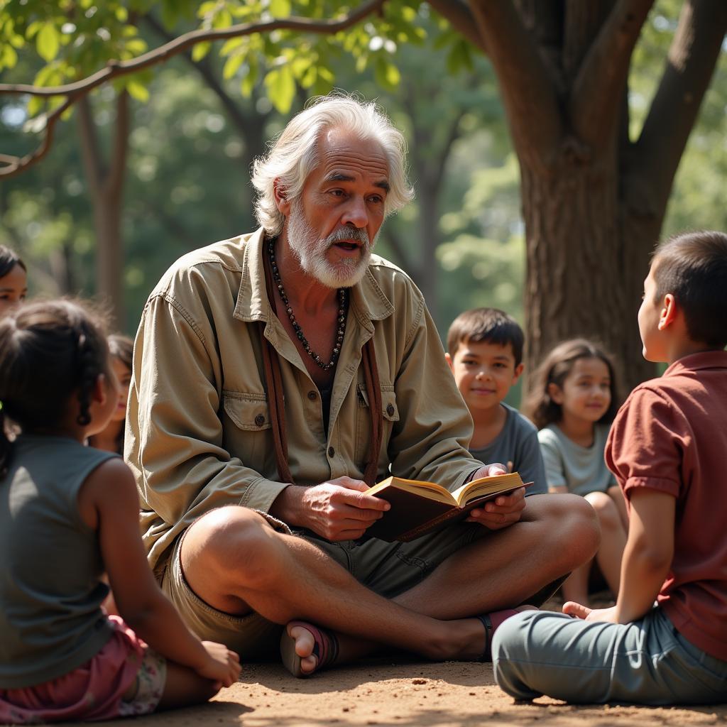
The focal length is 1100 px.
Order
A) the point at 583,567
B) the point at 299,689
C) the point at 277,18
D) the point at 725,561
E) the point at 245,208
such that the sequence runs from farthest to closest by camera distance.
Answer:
the point at 245,208 > the point at 277,18 > the point at 583,567 > the point at 299,689 > the point at 725,561

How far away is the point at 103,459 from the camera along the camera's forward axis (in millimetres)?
2693

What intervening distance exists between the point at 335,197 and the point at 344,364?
638mm

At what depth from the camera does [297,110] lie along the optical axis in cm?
2338

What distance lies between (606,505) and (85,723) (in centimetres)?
304

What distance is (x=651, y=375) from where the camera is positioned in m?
6.63

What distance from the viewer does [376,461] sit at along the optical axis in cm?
412

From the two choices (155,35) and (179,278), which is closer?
(179,278)

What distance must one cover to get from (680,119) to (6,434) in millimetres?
5039

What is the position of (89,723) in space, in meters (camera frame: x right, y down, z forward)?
(-0.69, 0.90, 2.77)

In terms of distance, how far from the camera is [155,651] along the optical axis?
114 inches

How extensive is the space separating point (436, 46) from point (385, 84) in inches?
16.2

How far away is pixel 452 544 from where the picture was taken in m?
4.00

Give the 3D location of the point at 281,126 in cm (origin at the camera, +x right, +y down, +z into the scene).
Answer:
(-206, -596, 2773)

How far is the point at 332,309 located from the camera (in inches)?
170

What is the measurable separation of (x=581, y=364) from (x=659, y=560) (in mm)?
3050

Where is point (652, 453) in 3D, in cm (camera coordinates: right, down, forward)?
(73, 23, 280)

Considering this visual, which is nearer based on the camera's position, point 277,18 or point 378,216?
point 378,216

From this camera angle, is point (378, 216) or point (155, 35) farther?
point (155, 35)

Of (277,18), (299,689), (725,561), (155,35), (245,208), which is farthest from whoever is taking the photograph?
(245,208)

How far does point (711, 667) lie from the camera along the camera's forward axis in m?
2.84

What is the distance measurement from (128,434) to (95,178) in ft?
31.2

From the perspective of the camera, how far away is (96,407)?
2756mm
